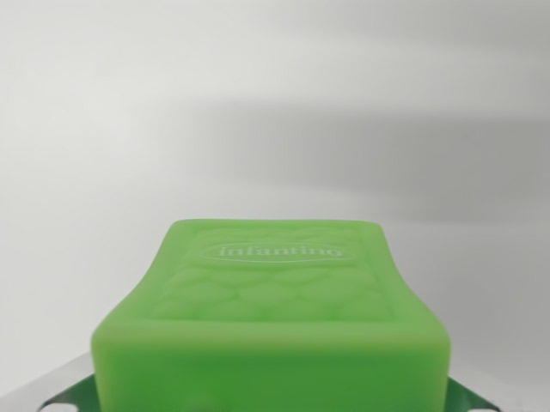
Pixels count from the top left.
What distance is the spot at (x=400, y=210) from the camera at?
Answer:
About 10.3 inches from the camera.
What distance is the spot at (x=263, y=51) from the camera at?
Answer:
About 9.3 inches from the camera.
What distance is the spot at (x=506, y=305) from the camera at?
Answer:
About 11.0 inches from the camera.
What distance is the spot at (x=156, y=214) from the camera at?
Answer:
About 10.3 inches from the camera.
